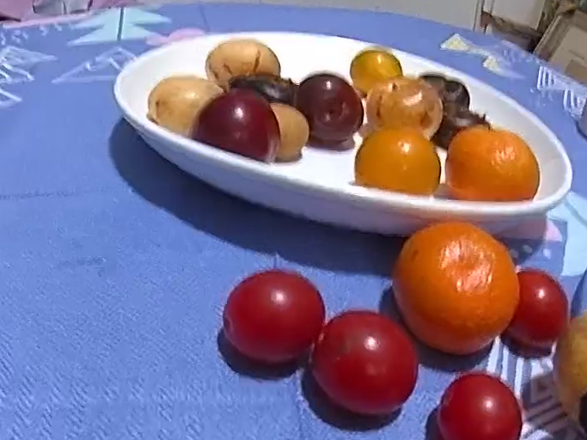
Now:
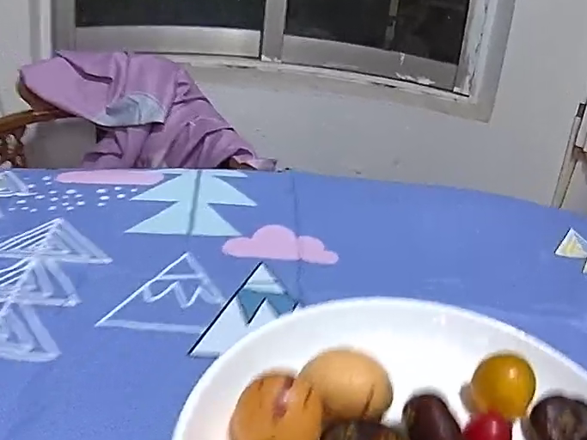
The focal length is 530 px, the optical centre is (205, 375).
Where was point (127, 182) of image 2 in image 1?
[63, 21]
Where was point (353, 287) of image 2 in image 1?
hidden
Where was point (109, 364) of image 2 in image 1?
[64, 96]
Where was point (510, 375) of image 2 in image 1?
[377, 60]
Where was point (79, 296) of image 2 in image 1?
[34, 76]
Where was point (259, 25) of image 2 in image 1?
out of view
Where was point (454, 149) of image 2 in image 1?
hidden
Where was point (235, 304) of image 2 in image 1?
hidden
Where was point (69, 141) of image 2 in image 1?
out of view
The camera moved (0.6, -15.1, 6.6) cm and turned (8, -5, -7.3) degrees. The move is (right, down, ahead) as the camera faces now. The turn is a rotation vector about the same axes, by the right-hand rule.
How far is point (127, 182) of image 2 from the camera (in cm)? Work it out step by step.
Match in image 1: (63, 21)
Lens distortion: too large to triangulate
Depth by eye ≈ 45.3 cm
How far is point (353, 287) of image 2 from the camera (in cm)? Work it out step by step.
Match in image 1: hidden, so can't triangulate
Depth by eye ≈ 36.0 cm
